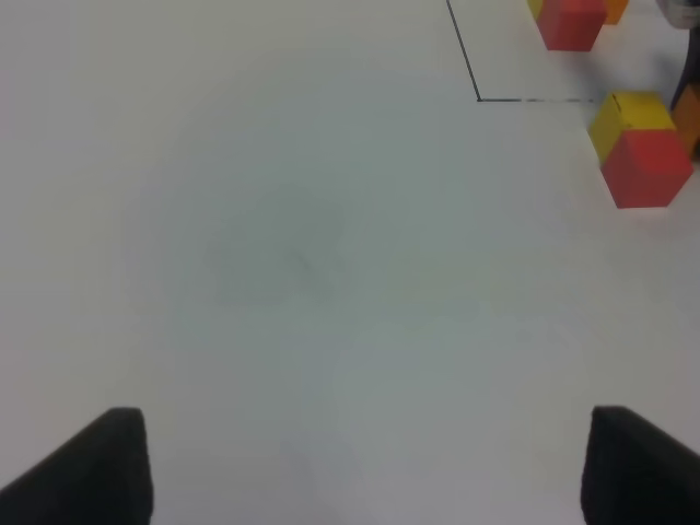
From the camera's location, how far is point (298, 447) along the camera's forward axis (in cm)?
35.2

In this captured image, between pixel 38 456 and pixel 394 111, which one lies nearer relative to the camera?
pixel 38 456

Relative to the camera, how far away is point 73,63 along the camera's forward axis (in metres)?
0.498

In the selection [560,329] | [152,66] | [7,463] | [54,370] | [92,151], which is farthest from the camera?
[152,66]

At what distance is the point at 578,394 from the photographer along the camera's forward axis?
0.387 m

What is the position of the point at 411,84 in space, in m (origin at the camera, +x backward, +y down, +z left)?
(-0.526, -0.144, -0.044)

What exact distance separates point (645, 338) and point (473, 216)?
0.133 m

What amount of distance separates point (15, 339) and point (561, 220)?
0.350 m

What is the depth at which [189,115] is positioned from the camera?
1.579ft

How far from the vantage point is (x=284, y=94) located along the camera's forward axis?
504 mm

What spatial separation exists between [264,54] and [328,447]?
0.322m

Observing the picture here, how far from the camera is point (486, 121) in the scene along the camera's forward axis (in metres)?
0.510

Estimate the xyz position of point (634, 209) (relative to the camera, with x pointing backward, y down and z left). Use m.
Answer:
(-0.474, -0.041, -0.198)

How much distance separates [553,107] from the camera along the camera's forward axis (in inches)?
20.73

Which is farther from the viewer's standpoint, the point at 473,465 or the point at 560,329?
the point at 560,329

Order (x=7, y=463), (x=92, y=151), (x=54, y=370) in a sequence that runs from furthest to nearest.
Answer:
(x=92, y=151) → (x=54, y=370) → (x=7, y=463)

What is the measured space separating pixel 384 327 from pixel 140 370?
0.141m

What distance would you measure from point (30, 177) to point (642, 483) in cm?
43.0

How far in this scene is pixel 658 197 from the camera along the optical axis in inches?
18.34

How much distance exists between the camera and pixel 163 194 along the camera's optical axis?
0.439 meters

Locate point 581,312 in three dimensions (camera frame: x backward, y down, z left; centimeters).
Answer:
(-41.9, 2.9, -14.2)

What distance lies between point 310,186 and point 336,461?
0.190 meters

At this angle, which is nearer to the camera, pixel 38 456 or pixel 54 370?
pixel 38 456
